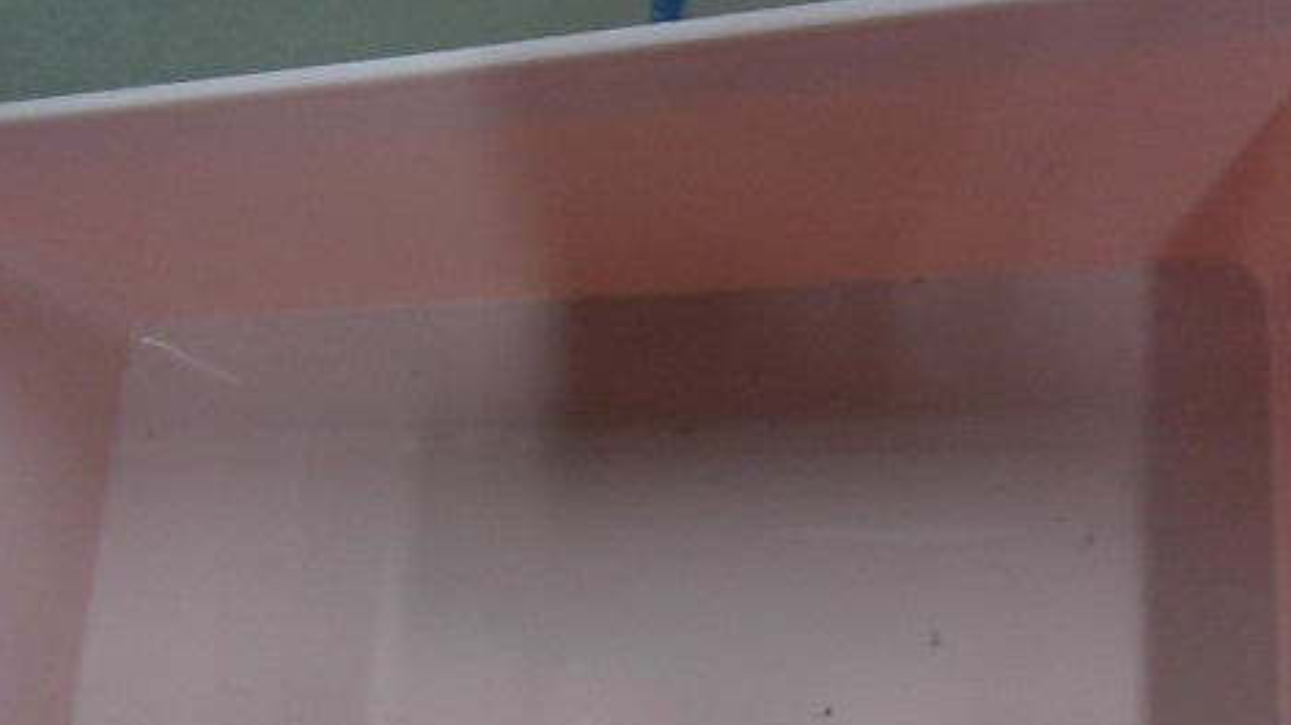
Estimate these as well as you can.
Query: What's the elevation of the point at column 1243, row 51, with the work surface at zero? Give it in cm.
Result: It's 8.4 cm up.
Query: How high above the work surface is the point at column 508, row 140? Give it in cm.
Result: Its height is 7.8 cm.
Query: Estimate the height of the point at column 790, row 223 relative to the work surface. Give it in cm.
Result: It's 3.4 cm up.
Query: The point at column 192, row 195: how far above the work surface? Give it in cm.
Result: It's 6.6 cm up.
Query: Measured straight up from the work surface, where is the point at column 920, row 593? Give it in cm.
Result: Its height is 0.0 cm.
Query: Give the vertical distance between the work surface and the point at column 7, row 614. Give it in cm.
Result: It's 2.5 cm up.
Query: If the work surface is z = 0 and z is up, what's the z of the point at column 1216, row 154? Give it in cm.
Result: Its height is 5.1 cm.
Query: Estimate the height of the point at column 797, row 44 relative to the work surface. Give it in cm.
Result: It's 9.8 cm up.
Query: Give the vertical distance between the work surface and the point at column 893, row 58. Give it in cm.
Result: It's 9.1 cm up.
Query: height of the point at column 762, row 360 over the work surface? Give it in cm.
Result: It's 0.0 cm up.
